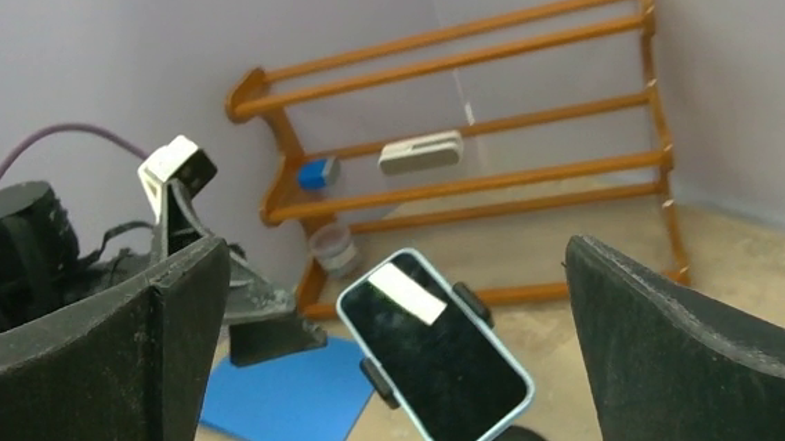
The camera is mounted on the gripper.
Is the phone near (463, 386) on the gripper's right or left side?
Right.
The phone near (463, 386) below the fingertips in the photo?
Yes.
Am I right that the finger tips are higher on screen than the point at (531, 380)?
Yes.
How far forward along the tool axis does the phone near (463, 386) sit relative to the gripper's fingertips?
Around 0.058 m.
